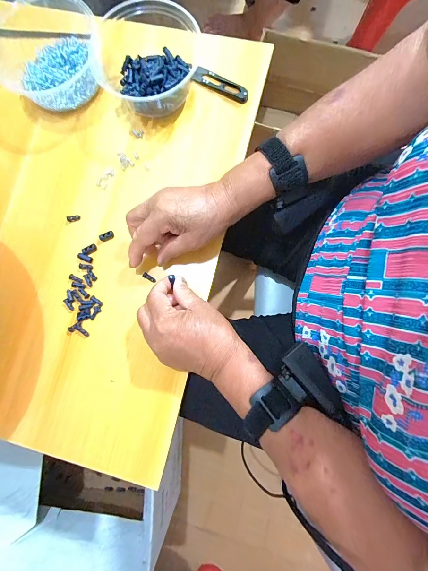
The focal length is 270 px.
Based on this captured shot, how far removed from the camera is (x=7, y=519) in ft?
1.899

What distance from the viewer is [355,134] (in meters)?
0.252

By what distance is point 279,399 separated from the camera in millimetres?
256

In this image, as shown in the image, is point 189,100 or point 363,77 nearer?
point 363,77

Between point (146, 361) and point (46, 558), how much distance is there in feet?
1.866

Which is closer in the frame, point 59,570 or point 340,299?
point 340,299

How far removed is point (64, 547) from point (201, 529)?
0.357 meters

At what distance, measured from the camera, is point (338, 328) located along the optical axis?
25.3 centimetres

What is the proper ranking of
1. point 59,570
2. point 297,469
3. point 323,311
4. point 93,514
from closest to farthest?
point 297,469
point 323,311
point 59,570
point 93,514

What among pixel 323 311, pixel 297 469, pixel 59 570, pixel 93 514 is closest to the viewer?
pixel 297 469

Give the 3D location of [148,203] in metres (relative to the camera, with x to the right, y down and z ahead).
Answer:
(-0.074, -0.093, 0.308)

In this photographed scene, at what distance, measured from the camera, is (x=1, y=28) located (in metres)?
0.408

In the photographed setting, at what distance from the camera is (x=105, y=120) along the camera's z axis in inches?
15.01

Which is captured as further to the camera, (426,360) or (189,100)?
(189,100)

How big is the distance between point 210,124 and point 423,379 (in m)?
0.368

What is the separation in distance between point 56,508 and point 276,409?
0.712 metres

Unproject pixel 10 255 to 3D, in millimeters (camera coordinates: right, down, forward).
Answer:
(-276, -41, 370)

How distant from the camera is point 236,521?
0.792 meters

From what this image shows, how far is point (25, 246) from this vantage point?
36.5 centimetres

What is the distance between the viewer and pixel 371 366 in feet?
0.669

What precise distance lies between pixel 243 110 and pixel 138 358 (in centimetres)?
35.4

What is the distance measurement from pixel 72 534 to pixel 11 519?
13.3cm

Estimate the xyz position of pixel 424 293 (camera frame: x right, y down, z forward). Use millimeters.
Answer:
(128, 5, 166)
